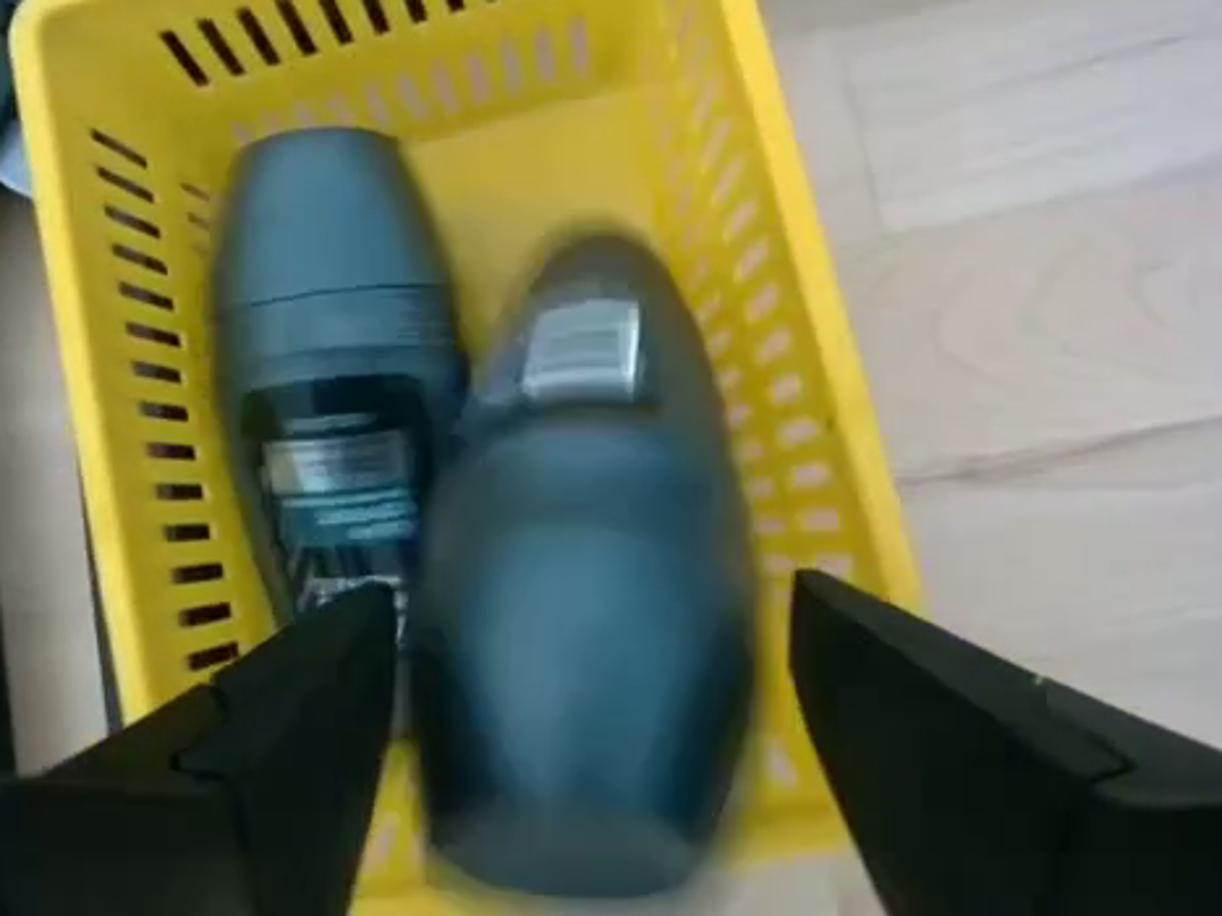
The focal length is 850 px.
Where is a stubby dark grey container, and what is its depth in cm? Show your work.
Position in the image: (341, 367)
Opposite edges: (217, 388), (460, 348)
Size in pixels = √((460 - 217)² + (388 - 348)²) = 246 px
True size ≈ 4.3 cm
Depth = focal length × true size / size in pixels = 850 × 4.3 / 246 = 14.9 cm
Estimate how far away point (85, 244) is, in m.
0.141
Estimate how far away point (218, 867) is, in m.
0.056
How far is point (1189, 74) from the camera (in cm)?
17.2
